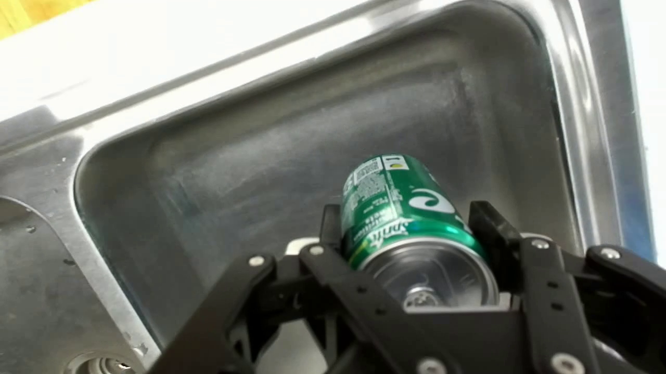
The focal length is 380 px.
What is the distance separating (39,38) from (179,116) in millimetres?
96

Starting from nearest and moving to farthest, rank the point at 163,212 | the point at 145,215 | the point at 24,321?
the point at 145,215
the point at 163,212
the point at 24,321

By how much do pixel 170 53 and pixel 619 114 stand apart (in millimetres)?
307

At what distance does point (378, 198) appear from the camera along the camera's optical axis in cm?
16.1

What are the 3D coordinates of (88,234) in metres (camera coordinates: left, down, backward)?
(0.192, 0.040, -0.294)

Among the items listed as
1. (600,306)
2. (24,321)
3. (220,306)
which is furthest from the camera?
(24,321)

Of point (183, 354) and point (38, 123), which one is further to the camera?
point (38, 123)

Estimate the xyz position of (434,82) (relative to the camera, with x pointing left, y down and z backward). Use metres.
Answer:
(-0.097, -0.099, -0.377)

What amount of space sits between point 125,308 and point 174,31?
22.5 cm

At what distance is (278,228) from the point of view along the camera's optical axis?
430mm

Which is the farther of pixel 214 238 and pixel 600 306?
pixel 214 238

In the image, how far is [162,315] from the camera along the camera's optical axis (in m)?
0.341

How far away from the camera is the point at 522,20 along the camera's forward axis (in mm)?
251

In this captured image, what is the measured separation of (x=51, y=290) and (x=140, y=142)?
257mm

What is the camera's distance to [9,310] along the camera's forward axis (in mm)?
457

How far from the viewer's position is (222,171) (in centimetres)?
40.6

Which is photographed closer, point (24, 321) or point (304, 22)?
point (304, 22)

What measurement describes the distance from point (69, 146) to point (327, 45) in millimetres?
197

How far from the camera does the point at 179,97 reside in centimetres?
26.2

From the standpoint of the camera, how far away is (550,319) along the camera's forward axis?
81mm

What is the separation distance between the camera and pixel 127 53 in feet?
0.816

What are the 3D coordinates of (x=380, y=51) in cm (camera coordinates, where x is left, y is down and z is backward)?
(-4.1, -12.5, -36.1)

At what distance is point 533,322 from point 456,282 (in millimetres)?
57
